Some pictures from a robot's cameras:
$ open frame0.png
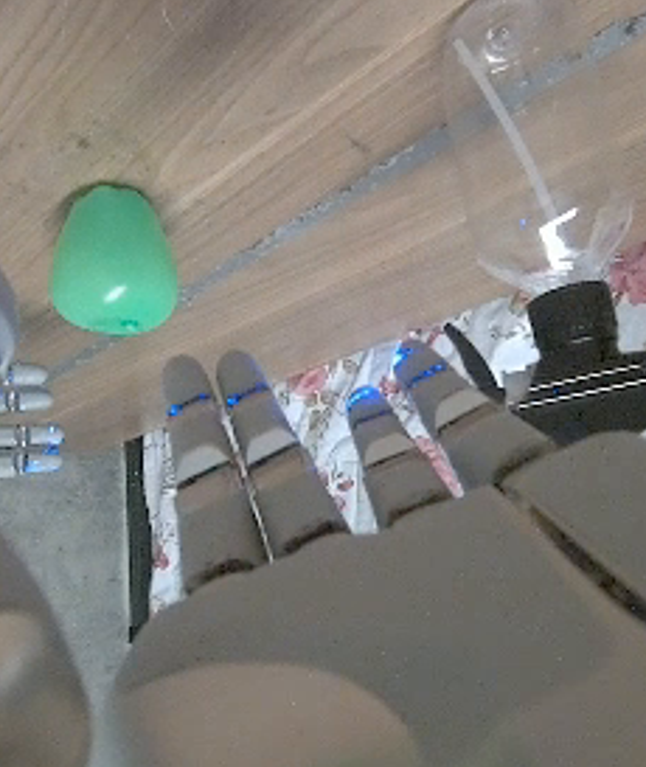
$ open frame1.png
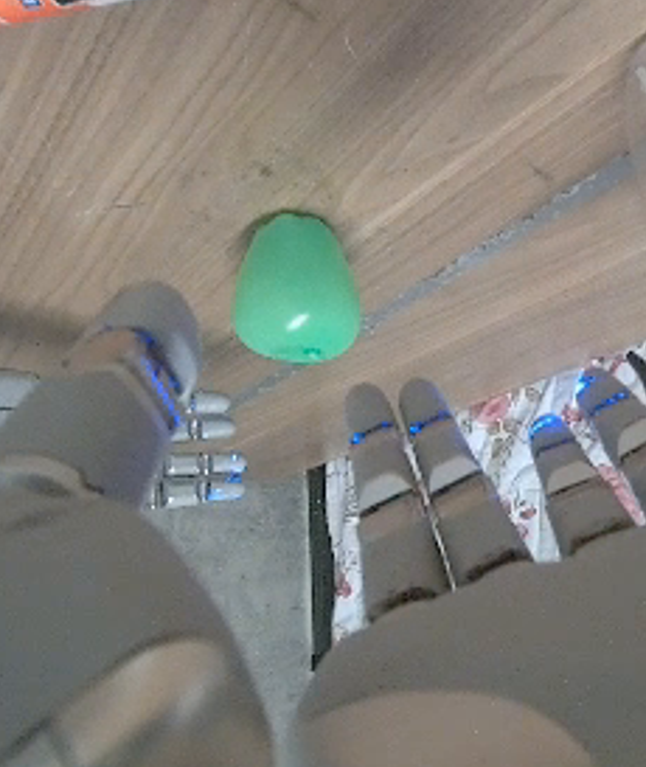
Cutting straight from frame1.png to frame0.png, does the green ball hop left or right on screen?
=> Left.
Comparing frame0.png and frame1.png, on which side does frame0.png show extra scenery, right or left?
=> Right.
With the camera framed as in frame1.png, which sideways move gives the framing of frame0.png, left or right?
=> Right.
